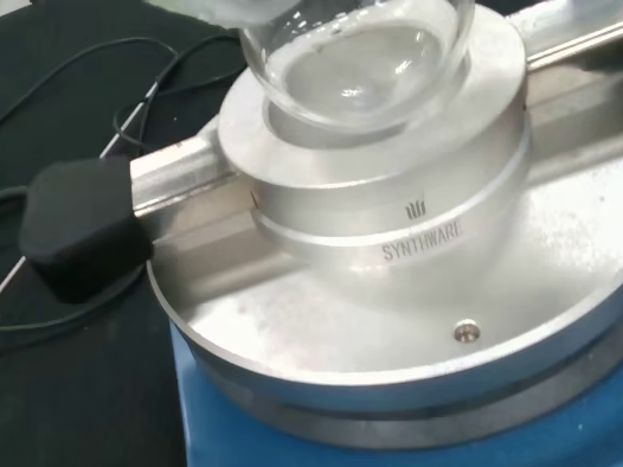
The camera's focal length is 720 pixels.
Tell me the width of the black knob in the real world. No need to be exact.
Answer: Roughly 0.03 metres
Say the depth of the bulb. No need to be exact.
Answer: Roughly 0.18 metres
